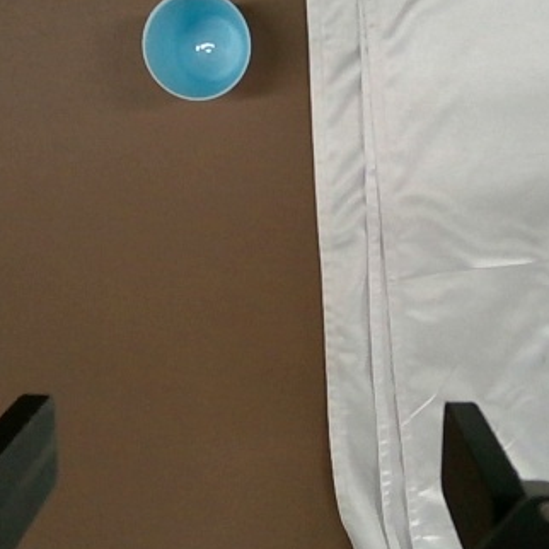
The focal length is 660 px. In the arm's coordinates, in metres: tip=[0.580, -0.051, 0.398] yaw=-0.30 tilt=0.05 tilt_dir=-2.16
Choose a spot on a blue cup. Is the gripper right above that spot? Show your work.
Blue cup: at (198, 48)
Where the gripper would land: (286, 191)
Gap right in the image ≈ -0.069 m
Gap up in the image ≈ 0.121 m
Image right, in the arm's axes = (cos(yaw), sin(yaw)) = (cos(-0.30), sin(-0.30)) = (0.955, -0.296)
Image up, in the arm's axes = (-sin(yaw), cos(yaw)) = (0.296, 0.955)
Move = gap right · image right + gap up · image up = -0.069 · (0.955, -0.296) + 0.121 · (0.296, 0.955) = (-0.030, 0.136) m
Goal = tip + move = (0.580, -0.051) + (-0.030, 0.136) = (0.550, 0.085) m
Distance to move = √((-0.030)² + 0.136²) = 0.139 m
Lined up (within 0.02 m)? 0.139 ≥ 0.02, so no
